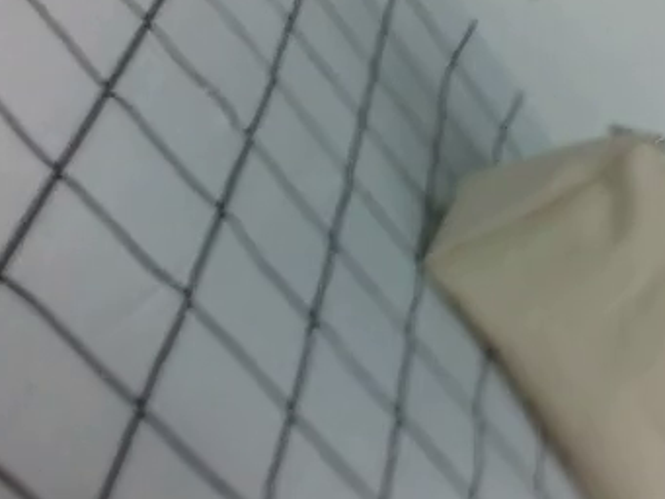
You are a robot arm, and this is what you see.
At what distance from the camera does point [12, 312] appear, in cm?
The camera is 27.1 cm from point [12, 312].

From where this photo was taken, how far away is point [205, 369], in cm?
Maybe 31.9 cm.

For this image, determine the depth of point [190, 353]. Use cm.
31.7 cm.

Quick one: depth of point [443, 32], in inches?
It's about 22.6 in away.

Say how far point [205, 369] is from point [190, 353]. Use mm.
~6 mm

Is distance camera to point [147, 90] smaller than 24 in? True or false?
True.

